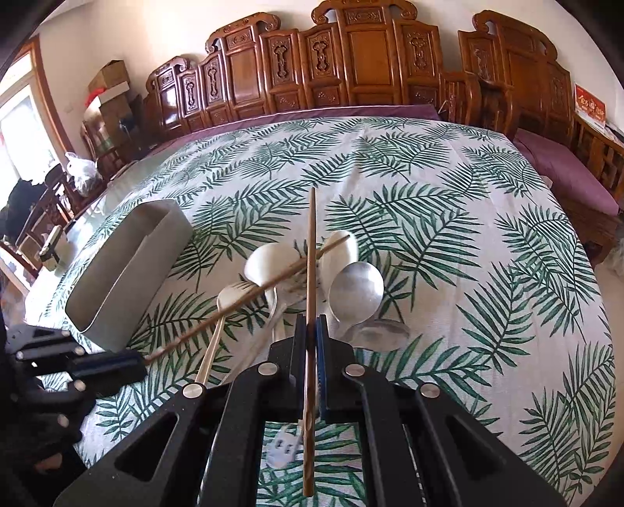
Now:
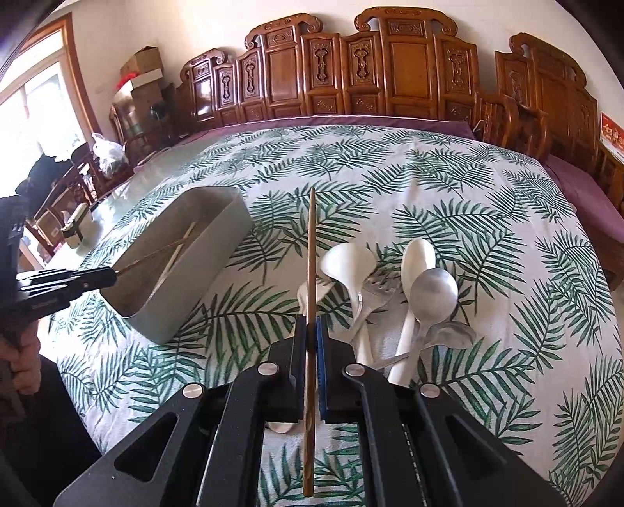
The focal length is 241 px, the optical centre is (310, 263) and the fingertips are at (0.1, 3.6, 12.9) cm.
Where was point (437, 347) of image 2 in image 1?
[361, 349]
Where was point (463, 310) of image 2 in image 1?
[396, 305]
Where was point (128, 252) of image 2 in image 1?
[87, 270]
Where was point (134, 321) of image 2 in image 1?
[90, 334]
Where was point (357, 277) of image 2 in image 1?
[273, 277]
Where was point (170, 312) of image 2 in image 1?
[120, 324]
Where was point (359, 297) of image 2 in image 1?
[275, 299]
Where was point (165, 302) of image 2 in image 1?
[114, 314]
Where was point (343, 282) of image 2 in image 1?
[259, 285]
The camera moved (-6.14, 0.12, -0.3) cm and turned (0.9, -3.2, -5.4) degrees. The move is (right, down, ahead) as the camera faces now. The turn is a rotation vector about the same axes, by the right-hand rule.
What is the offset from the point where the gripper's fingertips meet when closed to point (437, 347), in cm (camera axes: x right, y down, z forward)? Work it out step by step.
Match in image 1: (361, 349)
Lens distortion: too large to triangulate
Depth by eye ≈ 16.5 cm
Right of the camera ≈ 10.2 cm
Down from the camera ≈ 6.8 cm
Offset = (right, down, depth) − fingertips = (10.2, 6.8, 16.5) − (0.1, 3.6, 12.9) = (10.1, 3.2, 3.6) cm
Between the fingers? no
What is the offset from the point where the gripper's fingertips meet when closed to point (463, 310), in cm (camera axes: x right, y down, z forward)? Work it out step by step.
Match in image 1: (396, 305)
Lens distortion: too large to triangulate
Depth by eye ≈ 18.1 cm
Right of the camera ≈ 13.6 cm
Down from the camera ≈ 4.2 cm
Offset = (right, down, depth) − fingertips = (13.6, 4.2, 18.1) − (0.1, 3.6, 12.9) = (13.5, 0.6, 5.2) cm
Between the fingers? no
